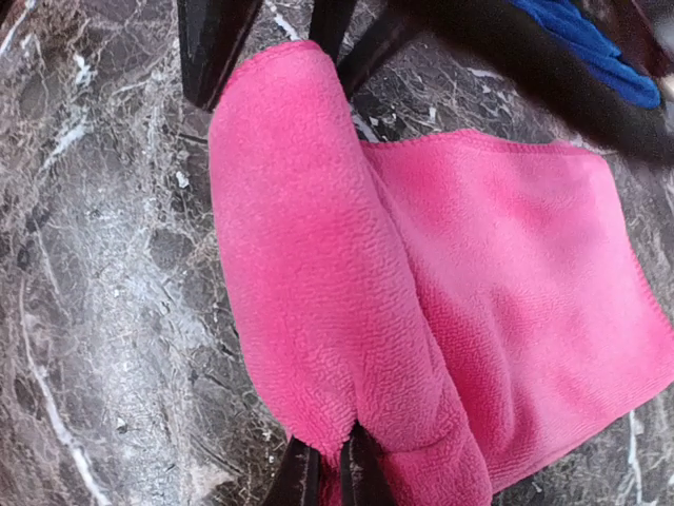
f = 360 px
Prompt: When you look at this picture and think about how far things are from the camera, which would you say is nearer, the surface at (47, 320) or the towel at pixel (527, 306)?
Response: the surface at (47, 320)

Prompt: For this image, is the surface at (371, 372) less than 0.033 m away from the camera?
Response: no

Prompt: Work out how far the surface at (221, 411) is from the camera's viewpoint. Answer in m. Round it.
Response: The surface at (221, 411) sits about 0.11 m away.

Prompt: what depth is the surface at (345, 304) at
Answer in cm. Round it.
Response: Roughly 8 cm.

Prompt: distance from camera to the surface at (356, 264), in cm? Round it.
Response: Roughly 8 cm.

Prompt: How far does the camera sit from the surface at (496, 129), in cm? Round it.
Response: I'd estimate 17 cm.

